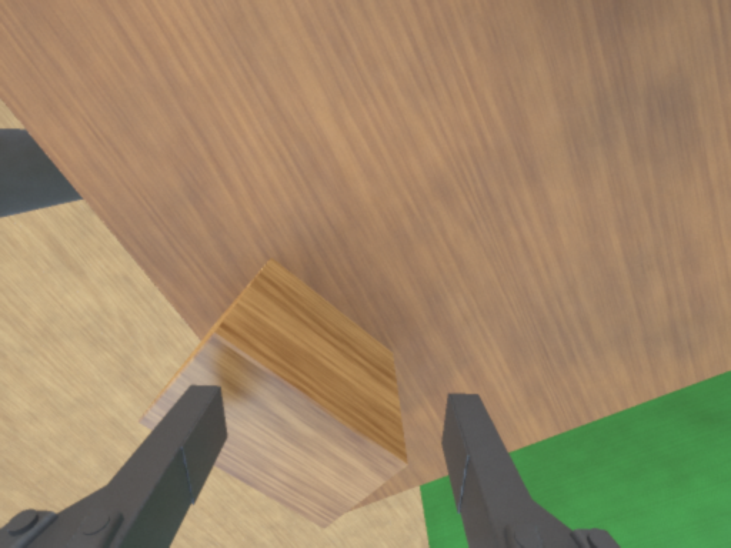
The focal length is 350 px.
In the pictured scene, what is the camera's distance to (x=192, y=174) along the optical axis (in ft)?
0.58

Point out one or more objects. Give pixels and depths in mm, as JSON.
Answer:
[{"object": "block", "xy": [297, 398], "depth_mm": 128}]

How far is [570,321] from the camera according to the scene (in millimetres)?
208

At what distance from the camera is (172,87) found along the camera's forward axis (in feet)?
0.53

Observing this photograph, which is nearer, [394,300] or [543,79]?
[543,79]

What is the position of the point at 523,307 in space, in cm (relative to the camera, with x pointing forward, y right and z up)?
(20.4, 9.3, -2.0)

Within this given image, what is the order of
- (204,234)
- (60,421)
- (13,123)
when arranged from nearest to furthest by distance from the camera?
(204,234) → (13,123) → (60,421)

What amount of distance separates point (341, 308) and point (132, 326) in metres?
0.95

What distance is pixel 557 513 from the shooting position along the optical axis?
15.72 inches

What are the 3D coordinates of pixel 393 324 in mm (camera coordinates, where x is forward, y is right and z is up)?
(208, 17, -30)

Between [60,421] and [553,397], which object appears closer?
[553,397]

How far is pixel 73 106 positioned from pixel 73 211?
0.85m

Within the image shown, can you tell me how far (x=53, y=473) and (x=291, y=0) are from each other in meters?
1.57

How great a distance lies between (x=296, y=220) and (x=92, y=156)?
10.4 cm

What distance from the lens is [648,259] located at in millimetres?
194

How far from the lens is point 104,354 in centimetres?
95.8

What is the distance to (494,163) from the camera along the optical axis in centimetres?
17.5

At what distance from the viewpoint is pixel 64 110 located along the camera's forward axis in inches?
6.49
